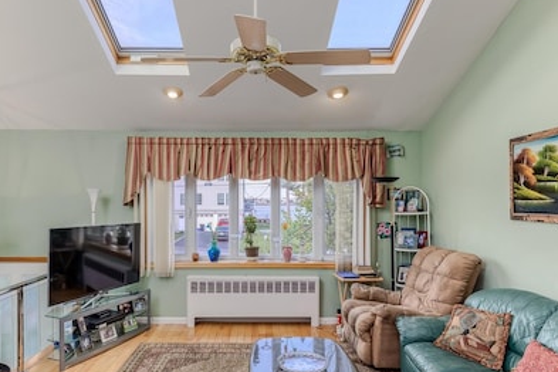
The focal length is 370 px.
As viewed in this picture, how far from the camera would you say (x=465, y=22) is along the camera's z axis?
3.33 meters

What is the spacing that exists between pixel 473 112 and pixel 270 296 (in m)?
2.91

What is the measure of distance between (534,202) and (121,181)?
4.21 m

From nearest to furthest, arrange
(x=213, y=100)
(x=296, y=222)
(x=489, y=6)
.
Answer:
1. (x=489, y=6)
2. (x=213, y=100)
3. (x=296, y=222)

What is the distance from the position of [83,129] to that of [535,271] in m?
4.86

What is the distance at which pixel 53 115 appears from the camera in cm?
420

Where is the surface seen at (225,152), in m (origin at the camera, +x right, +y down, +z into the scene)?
(-0.68, -0.39, 4.59)

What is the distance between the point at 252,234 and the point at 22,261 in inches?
115

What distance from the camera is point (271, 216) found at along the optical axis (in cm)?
489

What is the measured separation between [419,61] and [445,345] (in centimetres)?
252

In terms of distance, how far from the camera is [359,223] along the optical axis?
4719mm

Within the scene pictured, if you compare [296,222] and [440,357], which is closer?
[440,357]

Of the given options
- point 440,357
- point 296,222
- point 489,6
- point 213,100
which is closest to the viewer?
point 440,357

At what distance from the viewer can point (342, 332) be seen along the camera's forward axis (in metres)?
4.03

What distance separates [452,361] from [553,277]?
37.9 inches

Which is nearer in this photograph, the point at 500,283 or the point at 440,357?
the point at 440,357

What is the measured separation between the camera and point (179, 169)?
452 centimetres

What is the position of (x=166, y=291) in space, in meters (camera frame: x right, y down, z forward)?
(-1.43, 1.35, 4.51)

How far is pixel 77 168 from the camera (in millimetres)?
4519

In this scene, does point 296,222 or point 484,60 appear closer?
point 484,60

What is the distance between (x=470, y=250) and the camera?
385 cm

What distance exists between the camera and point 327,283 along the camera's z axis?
4.69 m

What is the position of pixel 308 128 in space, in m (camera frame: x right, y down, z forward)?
(0.34, -0.69, 4.78)
